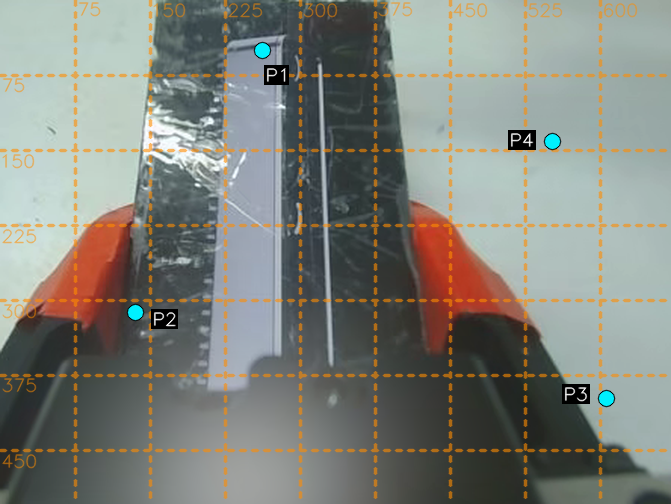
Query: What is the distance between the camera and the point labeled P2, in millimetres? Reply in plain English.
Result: I'd estimate 92 mm.
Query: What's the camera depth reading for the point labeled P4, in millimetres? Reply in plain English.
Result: About 175 mm from the camera.
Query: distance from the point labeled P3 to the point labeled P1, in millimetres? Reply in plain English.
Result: It comes to 126 mm.
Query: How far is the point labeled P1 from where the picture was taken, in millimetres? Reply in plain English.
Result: Depth: 119 mm.
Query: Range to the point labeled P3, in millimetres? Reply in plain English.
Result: Roughly 126 mm.
